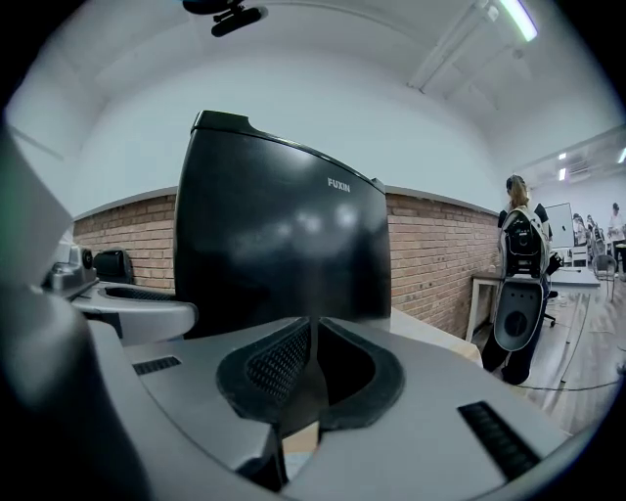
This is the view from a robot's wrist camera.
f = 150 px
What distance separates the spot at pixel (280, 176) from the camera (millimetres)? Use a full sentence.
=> The camera depth at the spot at pixel (280, 176) is 166 millimetres.
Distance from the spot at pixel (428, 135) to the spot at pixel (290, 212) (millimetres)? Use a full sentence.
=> The direct distance between the spot at pixel (290, 212) and the spot at pixel (428, 135) works out to 1572 millimetres.
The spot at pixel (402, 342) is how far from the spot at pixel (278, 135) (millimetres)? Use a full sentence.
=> In the real scene, the spot at pixel (278, 135) and the spot at pixel (402, 342) are separated by 942 millimetres, point to point.
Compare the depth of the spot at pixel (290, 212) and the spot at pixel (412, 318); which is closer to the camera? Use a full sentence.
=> Comparing how far the spot at pixel (290, 212) and the spot at pixel (412, 318) are from the camera, the nearer is the spot at pixel (290, 212).
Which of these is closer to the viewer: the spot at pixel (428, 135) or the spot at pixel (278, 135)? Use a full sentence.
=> Of the spot at pixel (278, 135) and the spot at pixel (428, 135), the one nearer the lens is the spot at pixel (278, 135).
